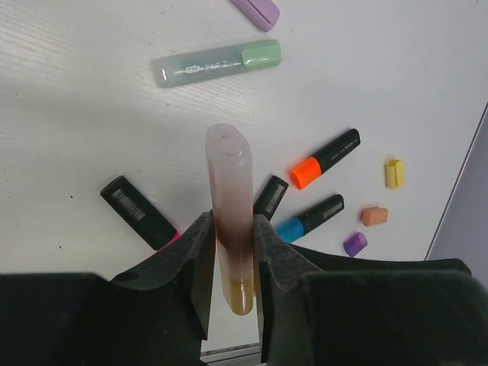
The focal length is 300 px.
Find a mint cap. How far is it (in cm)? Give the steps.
Pixel: (261, 54)
Edge pixels: (259, 41), (263, 68)
Size in the image = √((263 - 259)² + (68 - 41)²) = 27 px
Physical size ≈ 2.3 cm
Distance from the camera = focal length × physical size / size in the image = 300 × 2.3 / 27 = 25.6 cm
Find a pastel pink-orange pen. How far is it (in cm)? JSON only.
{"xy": [229, 183], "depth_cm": 12.1}
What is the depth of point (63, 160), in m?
0.229
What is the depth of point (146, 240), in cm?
27.0
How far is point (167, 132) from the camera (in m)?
0.262
